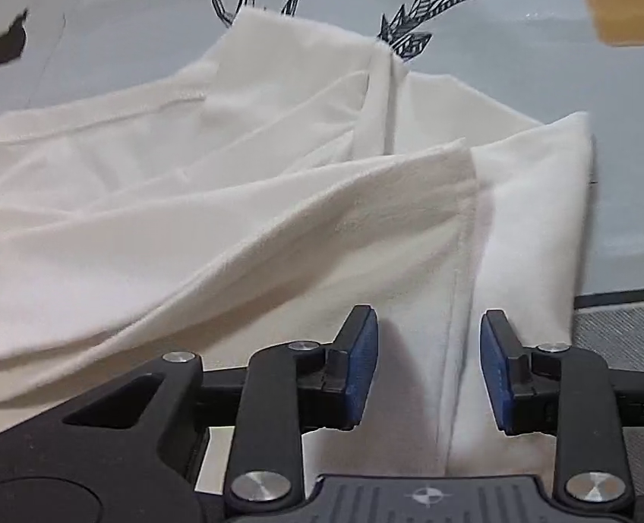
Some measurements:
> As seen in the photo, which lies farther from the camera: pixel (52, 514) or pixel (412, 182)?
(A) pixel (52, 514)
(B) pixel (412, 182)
(B)
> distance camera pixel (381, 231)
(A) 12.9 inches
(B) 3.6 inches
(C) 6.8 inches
(C)
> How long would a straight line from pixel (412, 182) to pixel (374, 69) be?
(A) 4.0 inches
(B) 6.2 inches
(A)
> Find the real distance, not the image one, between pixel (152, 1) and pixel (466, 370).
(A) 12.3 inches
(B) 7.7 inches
(A)
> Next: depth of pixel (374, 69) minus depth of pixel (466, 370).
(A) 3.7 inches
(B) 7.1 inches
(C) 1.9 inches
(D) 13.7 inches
(A)
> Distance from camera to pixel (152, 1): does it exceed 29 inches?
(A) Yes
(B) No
(B)
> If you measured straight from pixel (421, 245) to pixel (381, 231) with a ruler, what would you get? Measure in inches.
0.5 inches.
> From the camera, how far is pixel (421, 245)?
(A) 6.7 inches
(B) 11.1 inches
(A)
